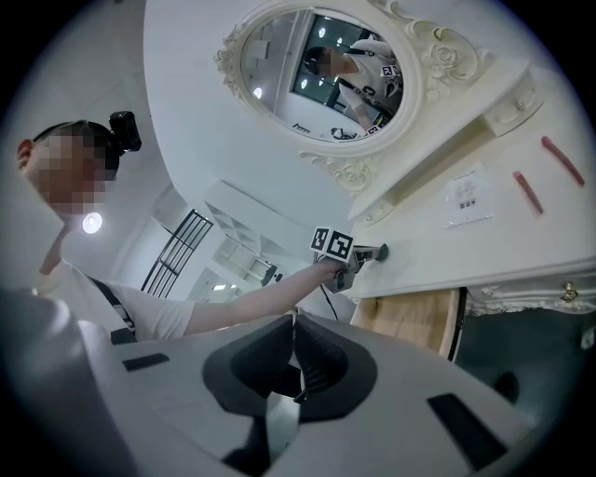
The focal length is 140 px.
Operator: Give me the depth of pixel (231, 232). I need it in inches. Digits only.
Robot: 65.5
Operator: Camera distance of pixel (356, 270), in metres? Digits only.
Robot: 0.323
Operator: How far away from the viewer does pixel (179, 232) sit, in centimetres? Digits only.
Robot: 307.0
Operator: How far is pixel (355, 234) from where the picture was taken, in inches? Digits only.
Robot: 26.1
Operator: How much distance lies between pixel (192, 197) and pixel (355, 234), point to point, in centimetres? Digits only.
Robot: 277.7
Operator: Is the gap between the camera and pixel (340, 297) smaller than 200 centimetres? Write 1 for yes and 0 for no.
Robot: 1
